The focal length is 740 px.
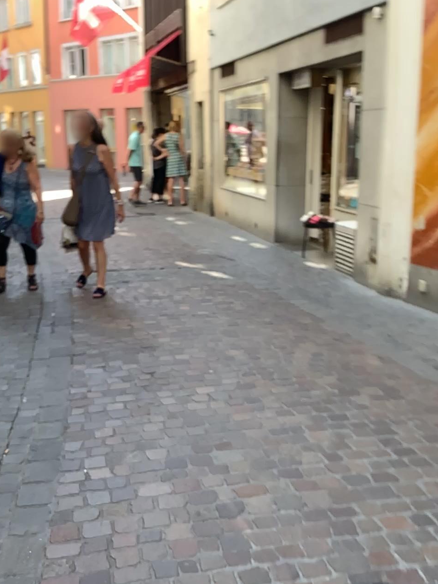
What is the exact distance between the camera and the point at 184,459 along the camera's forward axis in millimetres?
3251

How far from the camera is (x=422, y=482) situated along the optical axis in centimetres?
301

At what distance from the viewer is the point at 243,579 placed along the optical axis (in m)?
2.34

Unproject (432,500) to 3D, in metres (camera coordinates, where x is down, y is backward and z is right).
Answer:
(0.82, -2.86, 0.84)

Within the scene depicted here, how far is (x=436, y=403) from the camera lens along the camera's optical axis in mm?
3986

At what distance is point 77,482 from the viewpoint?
3.05 m

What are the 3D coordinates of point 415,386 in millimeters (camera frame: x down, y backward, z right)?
(549, -4262, 1137)

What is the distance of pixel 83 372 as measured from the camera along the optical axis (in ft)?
14.8

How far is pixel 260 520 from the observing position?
270 cm

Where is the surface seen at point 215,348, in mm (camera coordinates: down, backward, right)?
(383, -4971, -24)

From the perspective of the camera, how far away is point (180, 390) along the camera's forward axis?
4.17m

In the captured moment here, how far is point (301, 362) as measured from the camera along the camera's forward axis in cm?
466
